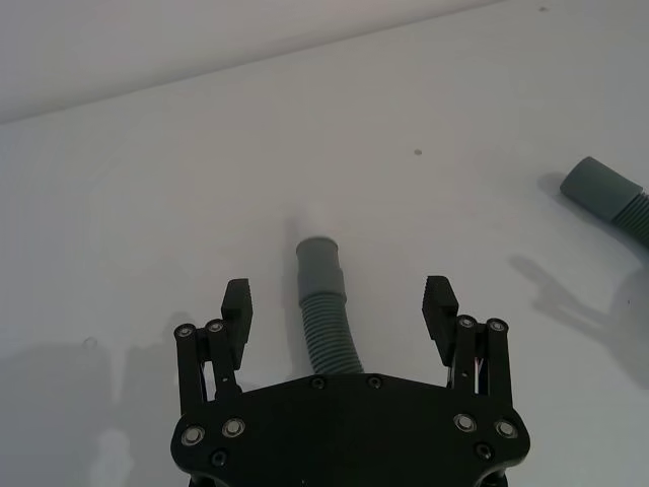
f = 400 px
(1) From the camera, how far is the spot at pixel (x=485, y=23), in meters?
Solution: 0.400
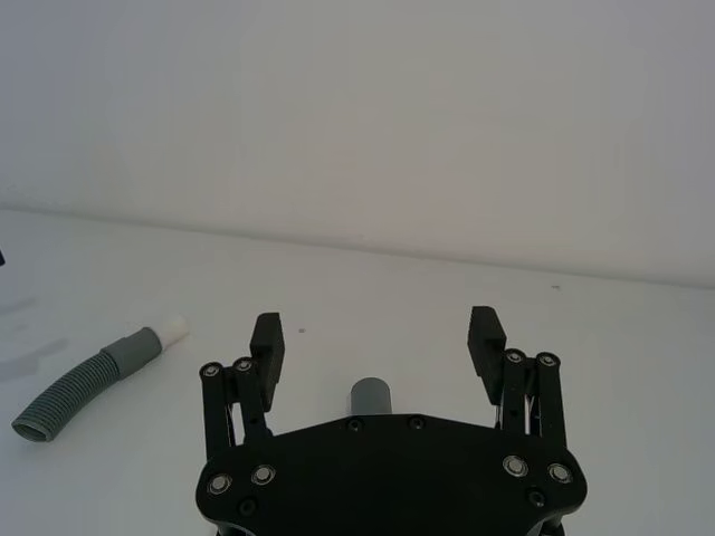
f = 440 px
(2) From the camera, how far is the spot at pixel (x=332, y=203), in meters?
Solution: 0.479
